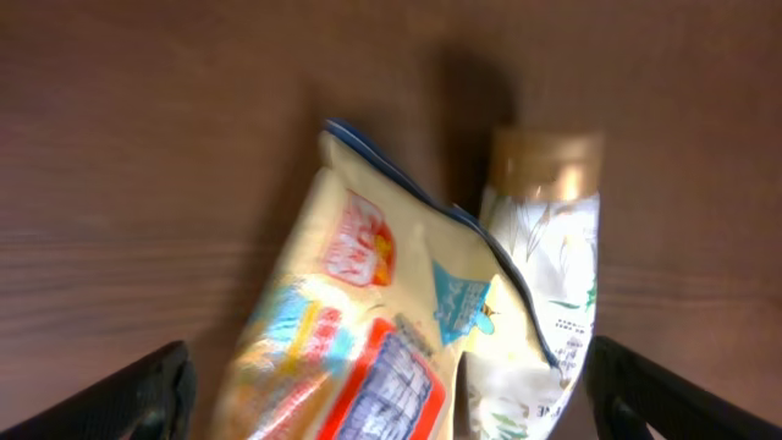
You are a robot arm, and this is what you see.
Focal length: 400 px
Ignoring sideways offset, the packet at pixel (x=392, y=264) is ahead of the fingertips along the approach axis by 6.1 cm.
